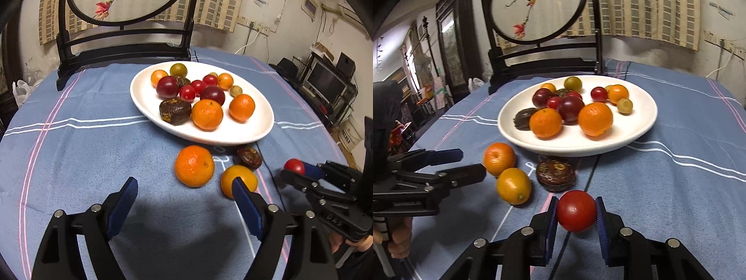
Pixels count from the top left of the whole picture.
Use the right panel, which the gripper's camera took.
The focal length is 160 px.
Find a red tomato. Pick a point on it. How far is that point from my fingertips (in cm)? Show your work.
Where the fingertips would meet: at (578, 204), depth ≈ 12.9 cm
Red tomato: at (576, 210), depth ≈ 10.0 cm
Ahead = object depth - fingertip depth = 10.0 - 12.9 = -2.9 cm
Right of the fingertips ≈ -0.1 cm
Down from the fingertips ≈ -0.4 cm
Total distance = √(ahead² + right² + down²) = √((-2.9)² + (-0.1)² + (-0.4)²) = 2.9 cm
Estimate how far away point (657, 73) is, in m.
0.410
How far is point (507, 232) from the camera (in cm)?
14.0
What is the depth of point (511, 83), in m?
0.431
